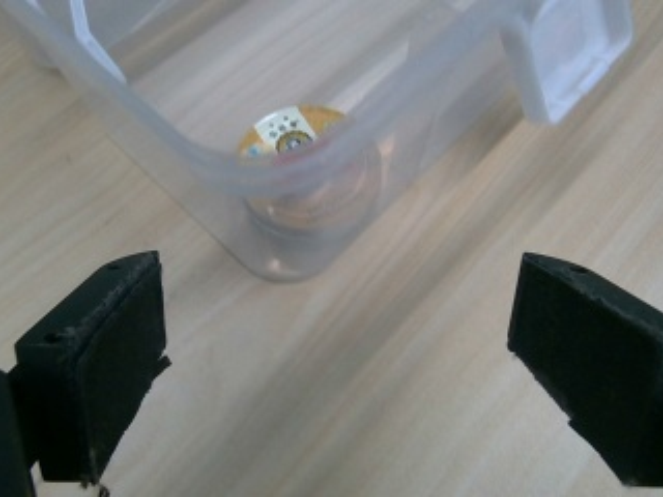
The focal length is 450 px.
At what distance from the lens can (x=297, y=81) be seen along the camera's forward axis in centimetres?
27.3

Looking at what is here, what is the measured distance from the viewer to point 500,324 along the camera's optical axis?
21.3cm

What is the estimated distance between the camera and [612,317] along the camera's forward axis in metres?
0.07

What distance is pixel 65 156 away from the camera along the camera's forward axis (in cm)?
25.1

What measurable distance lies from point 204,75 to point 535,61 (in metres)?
0.19

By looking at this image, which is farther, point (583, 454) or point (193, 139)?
point (193, 139)

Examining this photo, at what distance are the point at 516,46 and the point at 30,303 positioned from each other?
248mm

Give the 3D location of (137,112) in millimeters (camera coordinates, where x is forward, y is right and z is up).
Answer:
(137, -61, 43)

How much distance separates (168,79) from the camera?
0.28 meters

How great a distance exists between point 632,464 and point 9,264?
264 mm

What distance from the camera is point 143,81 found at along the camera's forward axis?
0.27 m

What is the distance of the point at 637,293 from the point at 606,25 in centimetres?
12.3

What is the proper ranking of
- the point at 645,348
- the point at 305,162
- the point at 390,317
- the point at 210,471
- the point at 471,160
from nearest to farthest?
1. the point at 645,348
2. the point at 305,162
3. the point at 210,471
4. the point at 390,317
5. the point at 471,160

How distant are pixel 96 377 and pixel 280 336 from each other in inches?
5.72

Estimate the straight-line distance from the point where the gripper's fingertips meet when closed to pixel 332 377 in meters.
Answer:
0.10

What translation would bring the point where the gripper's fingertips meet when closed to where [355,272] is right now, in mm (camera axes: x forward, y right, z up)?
(109, 10, -4)

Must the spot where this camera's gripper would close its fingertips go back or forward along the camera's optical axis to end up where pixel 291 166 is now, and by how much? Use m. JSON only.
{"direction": "forward", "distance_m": 0.021}

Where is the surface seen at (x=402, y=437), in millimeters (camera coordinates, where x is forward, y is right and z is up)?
(192, 30, -80)

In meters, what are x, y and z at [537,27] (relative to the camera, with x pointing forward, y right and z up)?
(0.176, 0.078, 0.084)

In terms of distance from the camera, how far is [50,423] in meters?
0.06

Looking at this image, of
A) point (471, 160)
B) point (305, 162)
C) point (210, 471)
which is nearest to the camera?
point (305, 162)

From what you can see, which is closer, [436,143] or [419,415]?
[419,415]

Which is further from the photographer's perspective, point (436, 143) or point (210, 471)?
point (436, 143)

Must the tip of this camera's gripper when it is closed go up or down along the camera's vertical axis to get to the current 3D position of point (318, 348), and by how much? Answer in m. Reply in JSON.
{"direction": "down", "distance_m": 0.039}

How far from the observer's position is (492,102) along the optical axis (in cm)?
26.7

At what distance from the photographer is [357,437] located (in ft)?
0.63

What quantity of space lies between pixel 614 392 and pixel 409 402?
0.13 metres
